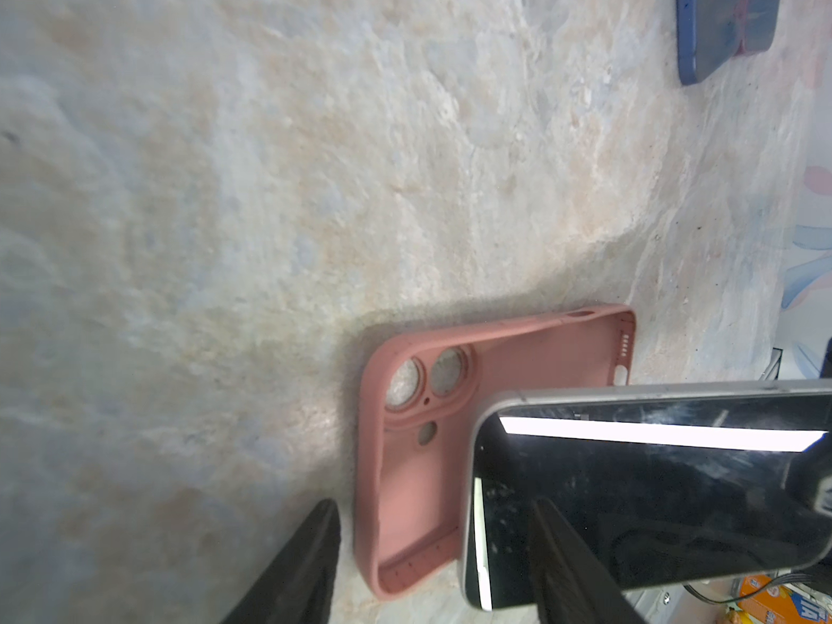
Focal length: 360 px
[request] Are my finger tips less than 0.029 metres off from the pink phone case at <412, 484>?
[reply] yes
